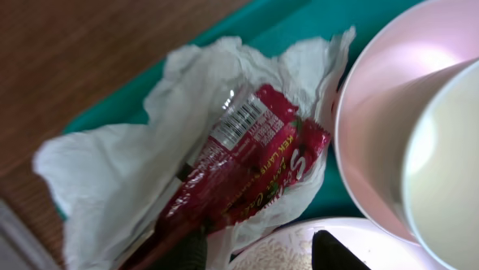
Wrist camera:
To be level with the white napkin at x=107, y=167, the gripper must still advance 0.059 meters.
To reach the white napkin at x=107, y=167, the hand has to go left.
